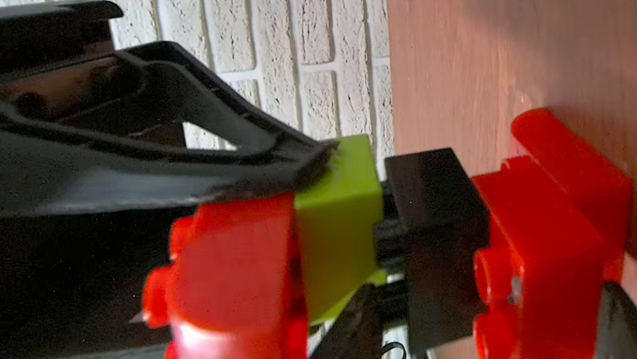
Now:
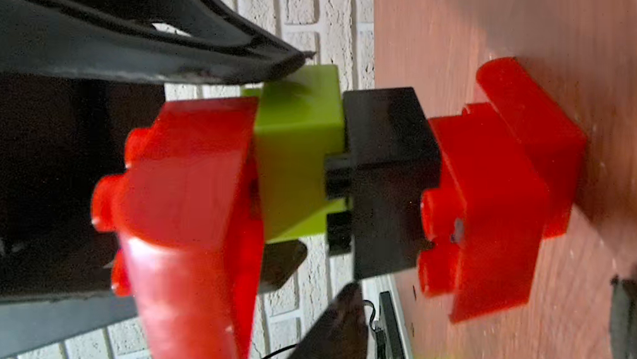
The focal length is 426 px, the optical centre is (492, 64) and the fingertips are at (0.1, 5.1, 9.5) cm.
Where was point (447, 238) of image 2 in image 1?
[505, 299]
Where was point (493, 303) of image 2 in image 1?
out of view
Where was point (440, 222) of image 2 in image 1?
[495, 283]
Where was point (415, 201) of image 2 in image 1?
[468, 263]
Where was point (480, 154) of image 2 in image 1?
[530, 211]
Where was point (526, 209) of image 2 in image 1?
[582, 264]
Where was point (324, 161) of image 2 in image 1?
[373, 230]
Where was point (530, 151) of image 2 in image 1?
[578, 202]
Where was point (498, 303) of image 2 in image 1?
out of view
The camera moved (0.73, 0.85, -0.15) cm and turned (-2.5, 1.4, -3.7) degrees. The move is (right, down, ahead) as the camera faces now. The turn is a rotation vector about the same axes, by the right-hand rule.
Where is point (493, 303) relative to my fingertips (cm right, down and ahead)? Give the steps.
Match in image 1: out of view, so can't triangulate
Depth by eye ≈ 9.9 cm
Right of the camera ≈ 0.0 cm
Down from the camera ≈ 5.2 cm
Offset = (right, down, depth) - fingertips = (0.0, 5.2, 9.9) - (0.1, 5.1, 9.5) = (-0.1, 0.1, 0.4) cm
Would closing now pinch that exact spot? yes
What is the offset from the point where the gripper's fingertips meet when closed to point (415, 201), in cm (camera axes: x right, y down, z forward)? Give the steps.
Match in image 1: (468, 263)
Lens distortion: small
Without the rotation = (468, 263) rotated by (2.5, -1.4, 3.7) degrees = (446, 239)
Shift in y = 239 - 201 = 38 px
Pixels from centre = 239 - 64 = 175 px
Depth = (focal length · move down - pixels from centre · move ahead) / shift = (426 · 0.85 - 175 · (-0.15)) / 38 = (362.1 - (-26.25)) / 38 = 388.35 / 38 = 10.2 cm
Right of the camera ≈ -1.8 cm
Down from the camera ≈ 3.0 cm
Offset = (right, down, depth) - fingertips = (-1.8, 3.0, 10.2) - (0.1, 5.1, 9.5) = (-1.9, -2.1, 0.7) cm
Would closing now pinch that exact spot? maybe
